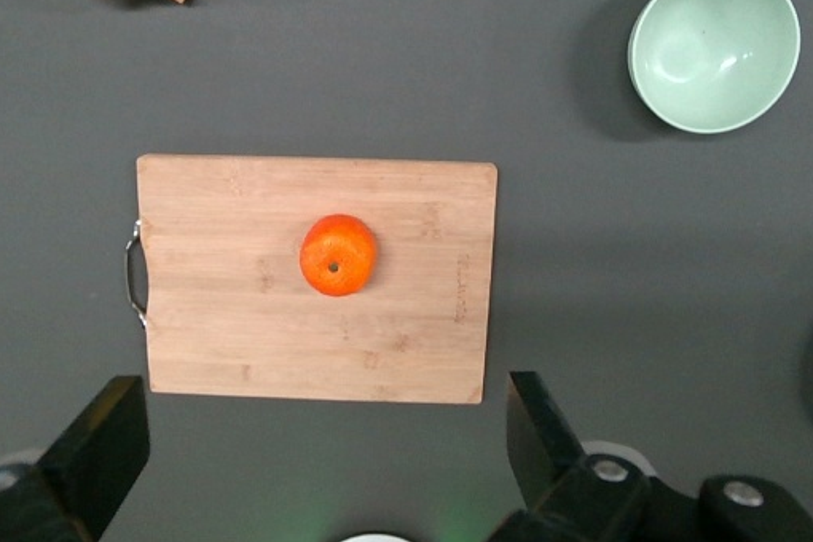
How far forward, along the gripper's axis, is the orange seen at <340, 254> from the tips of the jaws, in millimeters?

355 millimeters.

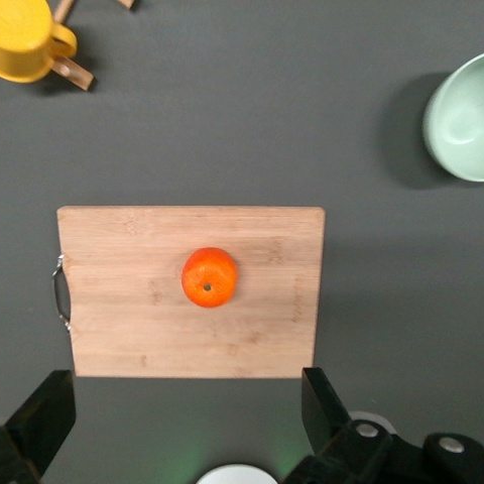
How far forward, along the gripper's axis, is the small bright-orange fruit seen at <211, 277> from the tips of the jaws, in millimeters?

283 millimeters.

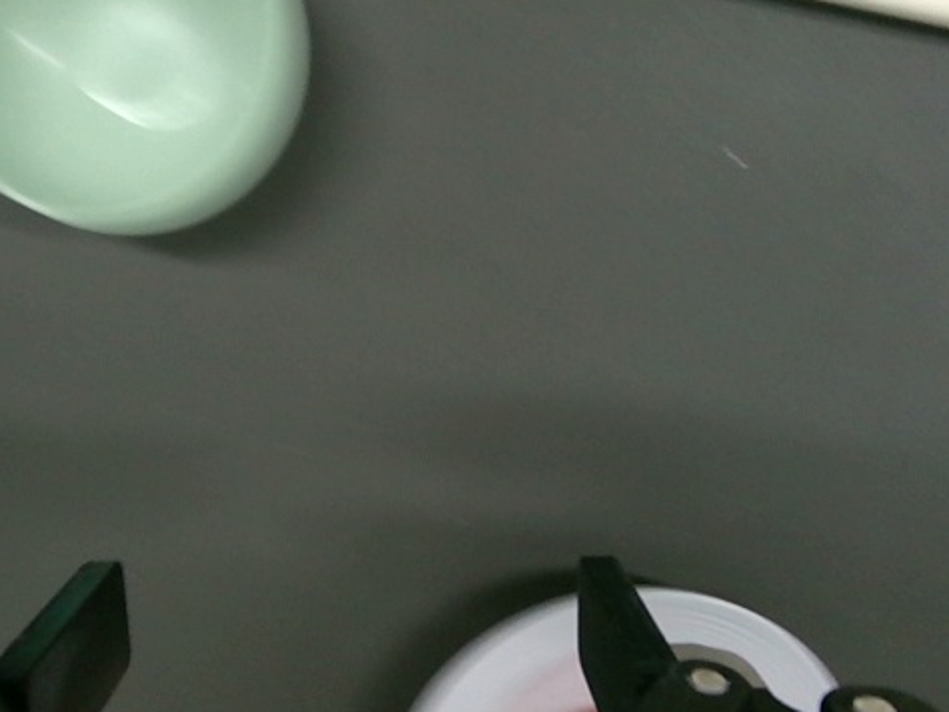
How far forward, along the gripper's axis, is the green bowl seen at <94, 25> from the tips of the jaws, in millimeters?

163 millimeters.

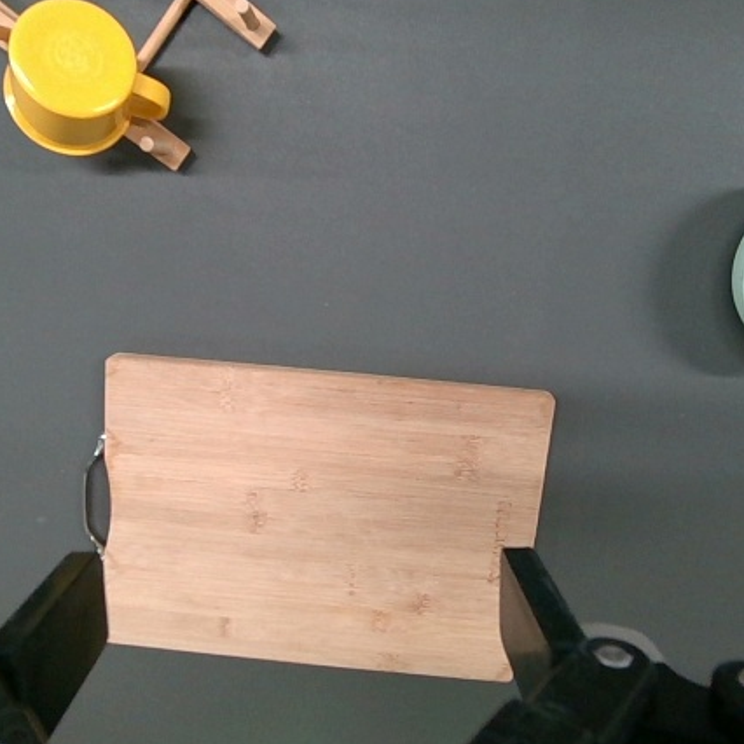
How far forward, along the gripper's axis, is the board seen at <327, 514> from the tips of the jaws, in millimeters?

342 millimeters.

